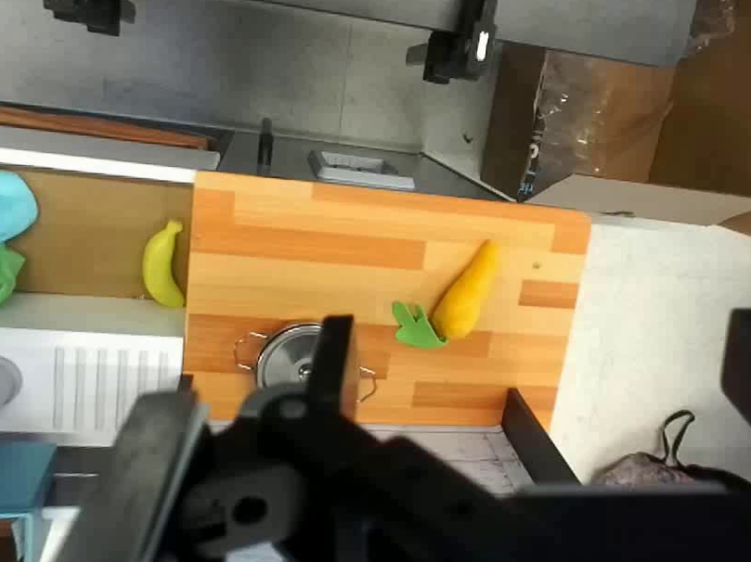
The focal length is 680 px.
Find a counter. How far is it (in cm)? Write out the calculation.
Position in the image: (316, 223)
Edges: (186, 293), (570, 328)
Apparent size = √((570 − 186)² + (328 − 293)²) = 386 px
Real size ≈ 38.5 cm
Depth = focal length × real size / apparent size = 680 × 38.5 / 386 = 67.8 cm
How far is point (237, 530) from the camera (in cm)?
11.3
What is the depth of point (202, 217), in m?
0.614
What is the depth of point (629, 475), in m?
1.438
